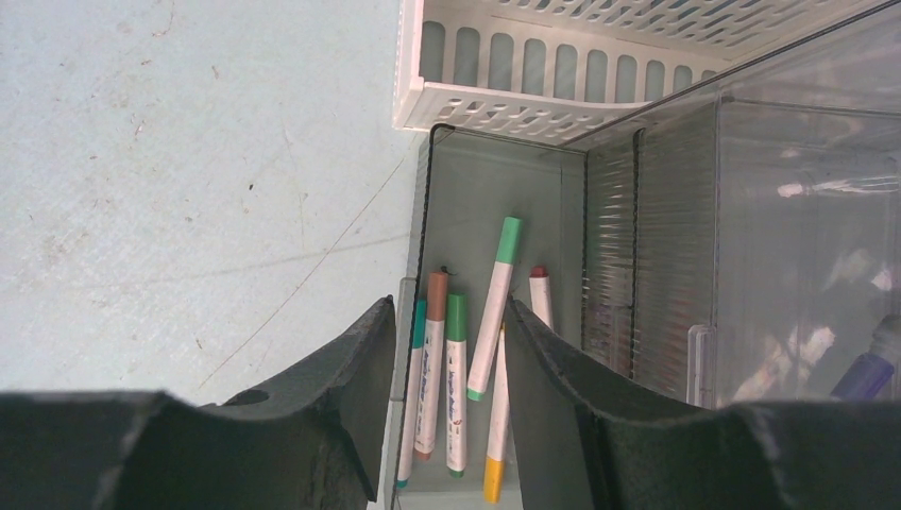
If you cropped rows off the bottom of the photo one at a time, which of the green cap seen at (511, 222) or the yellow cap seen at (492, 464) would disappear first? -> the yellow cap
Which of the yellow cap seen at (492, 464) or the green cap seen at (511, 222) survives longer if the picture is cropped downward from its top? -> the yellow cap
